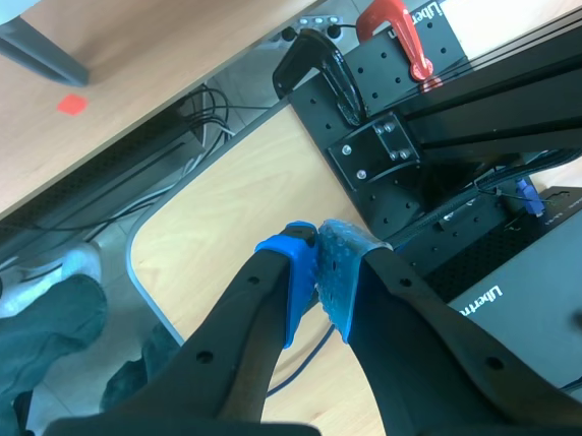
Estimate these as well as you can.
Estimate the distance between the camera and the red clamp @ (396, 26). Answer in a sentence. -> It's about 41.3 centimeters away.
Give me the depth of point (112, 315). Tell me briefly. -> Around 111.5 centimeters.
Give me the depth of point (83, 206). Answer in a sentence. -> It's about 61.1 centimeters away.
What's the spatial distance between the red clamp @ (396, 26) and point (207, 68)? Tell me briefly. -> Looks like 20.0 centimeters.
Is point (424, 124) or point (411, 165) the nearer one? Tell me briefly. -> Going with point (424, 124).
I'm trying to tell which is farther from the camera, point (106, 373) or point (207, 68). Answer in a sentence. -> My answer is point (106, 373).
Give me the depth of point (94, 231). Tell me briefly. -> Depth: 108.1 centimeters.
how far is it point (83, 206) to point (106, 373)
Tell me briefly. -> Straight line: 73.5 centimeters.
